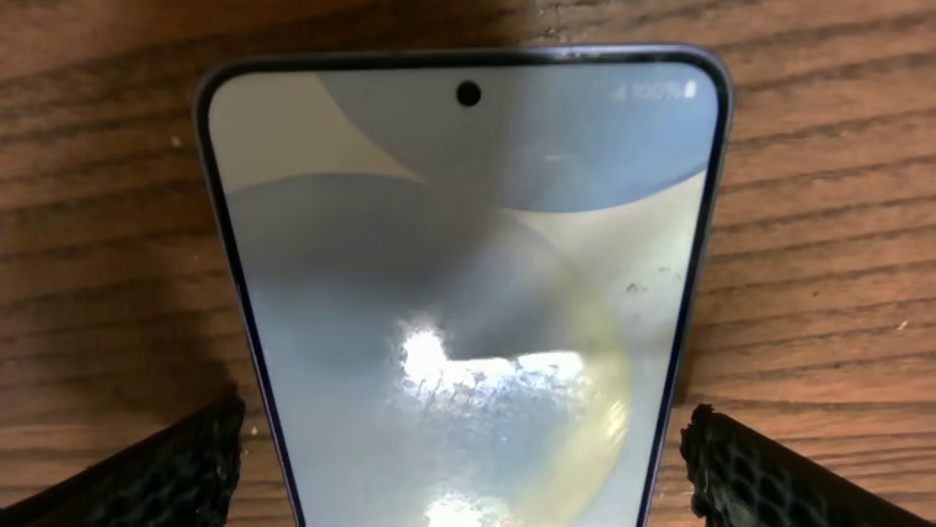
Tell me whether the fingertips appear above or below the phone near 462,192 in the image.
below
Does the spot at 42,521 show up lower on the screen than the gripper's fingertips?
yes
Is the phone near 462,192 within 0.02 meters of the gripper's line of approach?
no
